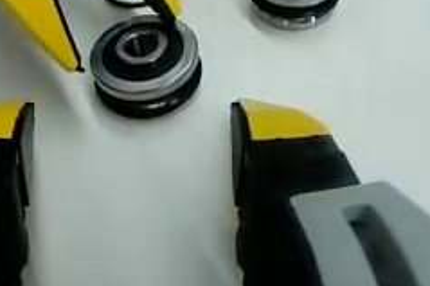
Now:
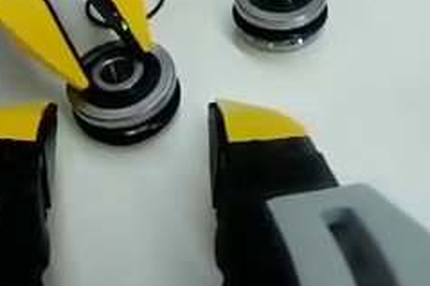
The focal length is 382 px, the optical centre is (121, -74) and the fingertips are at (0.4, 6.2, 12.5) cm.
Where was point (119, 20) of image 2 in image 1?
out of view
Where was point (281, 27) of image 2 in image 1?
[296, 5]
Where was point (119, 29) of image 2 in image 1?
out of view
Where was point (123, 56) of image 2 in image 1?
[147, 31]
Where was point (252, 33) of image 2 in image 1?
[268, 10]
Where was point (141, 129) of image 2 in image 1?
[162, 103]
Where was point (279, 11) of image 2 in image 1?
out of view
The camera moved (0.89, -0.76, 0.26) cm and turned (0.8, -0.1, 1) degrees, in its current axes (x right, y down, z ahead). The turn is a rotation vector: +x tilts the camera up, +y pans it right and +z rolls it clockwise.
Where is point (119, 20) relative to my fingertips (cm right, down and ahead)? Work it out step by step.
In image 1: out of view, so can't triangulate
Depth ≈ 14.4 cm
Right of the camera = (x − centre x) × depth ÷ focal length = (119 − 121) × 14.4 ÷ 382 = -0.1 cm
Down from the camera = (y − centre y) × depth ÷ focal length = (20 − (-74)) × 14.4 ÷ 382 = 3.5 cm
From the fingertips = (right, down, depth) − fingertips = (-0.1, 3.5, 14.4) − (0.4, 6.2, 12.5) = (-0.5, -2.7, 1.9) cm
Is that point where the fingertips would close? no
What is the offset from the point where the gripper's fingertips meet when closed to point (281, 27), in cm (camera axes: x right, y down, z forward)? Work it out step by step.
In image 1: (296, 5)
Lens distortion: too large to triangulate
Depth ≈ 14.1 cm
Right of the camera ≈ 6.5 cm
Down from the camera ≈ 4.1 cm
From the fingertips = (right, down, depth) − fingertips = (6.5, 4.1, 14.1) − (0.4, 6.2, 12.5) = (6.1, -2.1, 1.6) cm
Is that point where the fingertips would close? no
